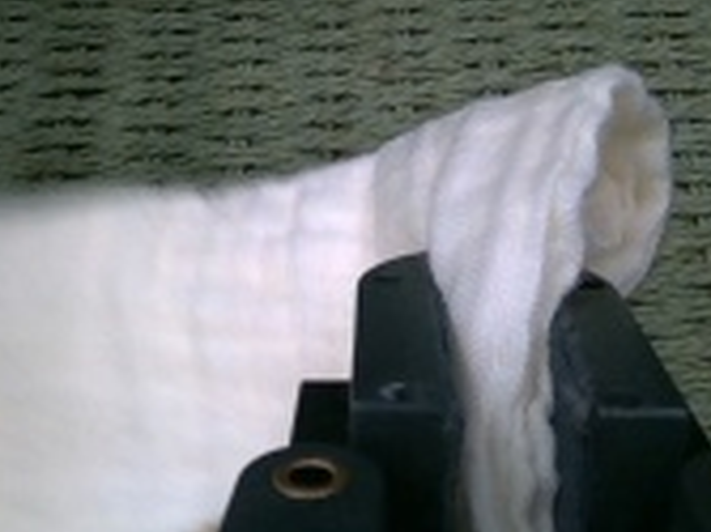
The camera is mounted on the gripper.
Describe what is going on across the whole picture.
A dark gripper is holding a folded part of a white cloth between its two jaws. The rest of the cloth spreads out to the left. Behind it is a greenish surface with a rough, woven look.
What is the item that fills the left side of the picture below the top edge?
A white cloth
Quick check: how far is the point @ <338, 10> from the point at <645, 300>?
130 millimeters
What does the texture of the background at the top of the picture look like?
It has a coarse, woven look with rows of short dark gaps.
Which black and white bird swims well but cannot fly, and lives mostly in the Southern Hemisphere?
A penguin
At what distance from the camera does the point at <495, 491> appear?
77 millimeters
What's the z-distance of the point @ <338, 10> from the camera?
290 millimeters
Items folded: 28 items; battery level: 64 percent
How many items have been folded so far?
So far, 28 items have been folded.
